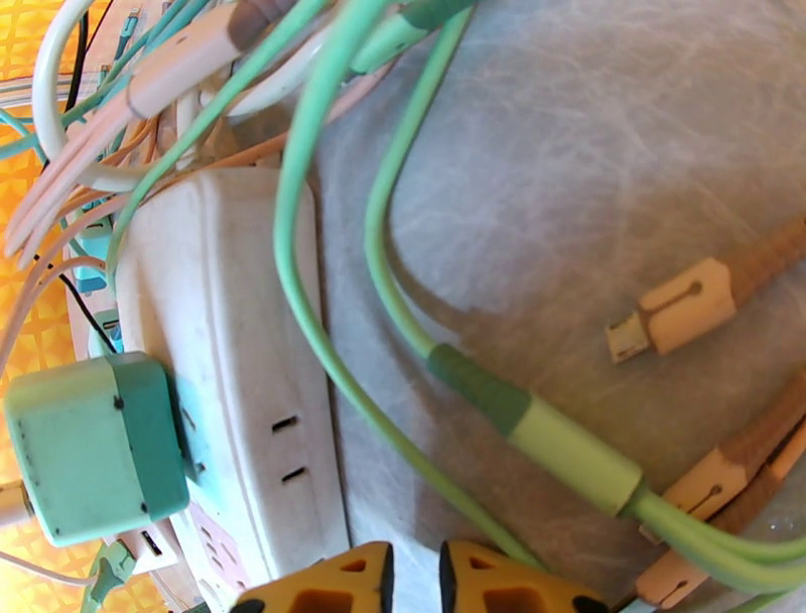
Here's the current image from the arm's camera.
I need to center on the green adapter at [91, 424]. Shift left or right? left
can u tell if the white power strip at [203, 304] is left or right of gripper left
Give the along-axis distance from the fingertip plane to the white power strip at [203, 304]. 1.0 cm
In the camera on the hand, the white power strip at [203, 304] is how much up or down from the gripper center line? 5.5 cm up
